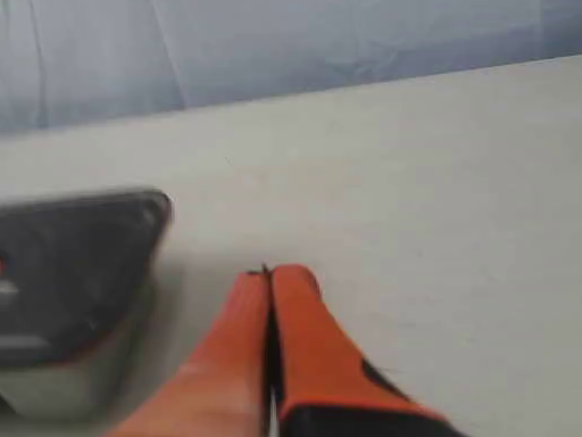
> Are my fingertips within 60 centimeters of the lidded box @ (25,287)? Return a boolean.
true
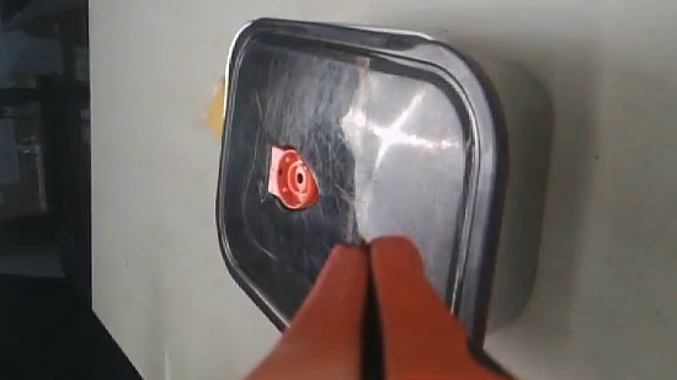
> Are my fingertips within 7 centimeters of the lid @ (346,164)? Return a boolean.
false
